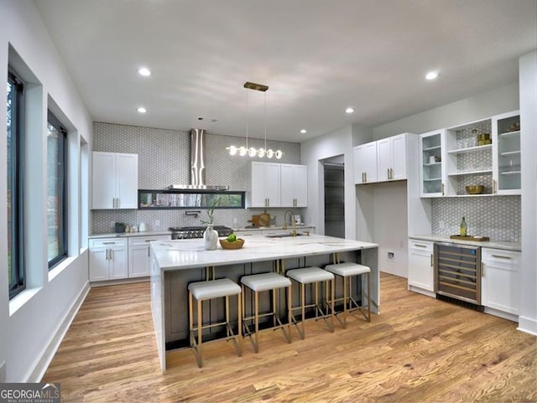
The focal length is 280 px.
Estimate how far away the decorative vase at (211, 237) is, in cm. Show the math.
Edge pixels: (211, 224), (211, 250)
Actual size ≈ 28.8 cm
Size in pixels = 250 − 224 = 26 px
Distance from the camera = focal length × actual size ÷ size in pixels = 280 × 28.8 ÷ 26 = 310.2 cm
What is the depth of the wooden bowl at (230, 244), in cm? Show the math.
Edge pixels: (219, 244), (244, 243)
Actual size ≈ 27.0 cm
Size in pixels = √((244 − 219)² + (244 − 243)²) = 25 px
Distance from the camera = focal length × actual size ÷ size in pixels = 280 × 27.0 ÷ 25 = 302.4 cm
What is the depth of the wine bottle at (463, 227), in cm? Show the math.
Edge pixels: (463, 216), (463, 236)
Actual size ≈ 28.3 cm
Size in pixels = 236 − 216 = 20 px
Distance from the camera = focal length × actual size ÷ size in pixels = 280 × 28.3 ÷ 20 = 396.2 cm
